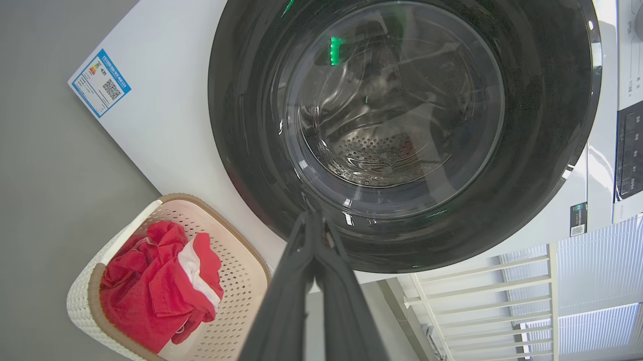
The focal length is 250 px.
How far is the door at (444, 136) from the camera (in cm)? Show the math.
Real size ≈ 44.5 cm
Edge pixels: (213, 136), (588, 136)
Apparent size = 588 − 213 = 375 px
Depth = focal length × real size / apparent size = 250 × 44.5 / 375 = 29.7 cm
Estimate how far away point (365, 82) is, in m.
0.33
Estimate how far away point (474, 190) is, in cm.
32.8
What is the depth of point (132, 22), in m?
0.31
